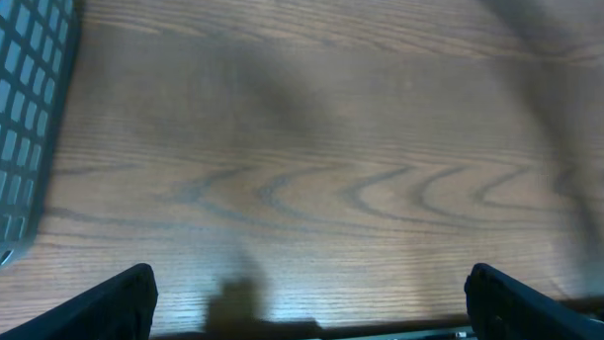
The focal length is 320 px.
Query: Let me know the depth of the surface at <264, 308>. Give it in millimeters. Tell me briefly.
Result: 378 mm.
Query: Depth comparison between the surface at <430, 178> and the surface at <99, 120>: which is farther? Tell me briefly.
Result: The surface at <430, 178> is further.
Query: Depth of the surface at <328, 23> from the viewer in millimeters? Tell me briefly.
Result: It's roughly 470 mm from the lens.
